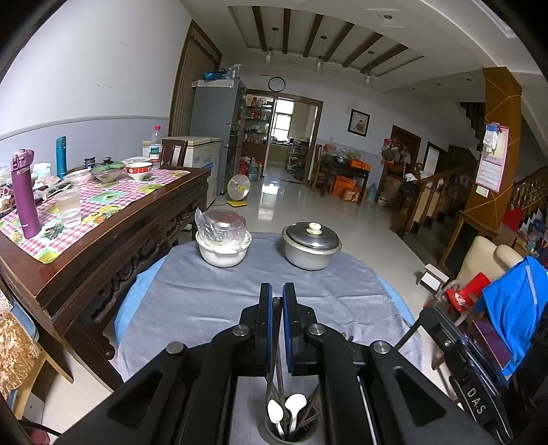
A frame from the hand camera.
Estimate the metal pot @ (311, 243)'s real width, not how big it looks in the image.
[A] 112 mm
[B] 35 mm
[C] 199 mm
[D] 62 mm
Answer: [C]
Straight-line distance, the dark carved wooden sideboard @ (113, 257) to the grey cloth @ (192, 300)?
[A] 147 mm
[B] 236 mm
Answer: [B]
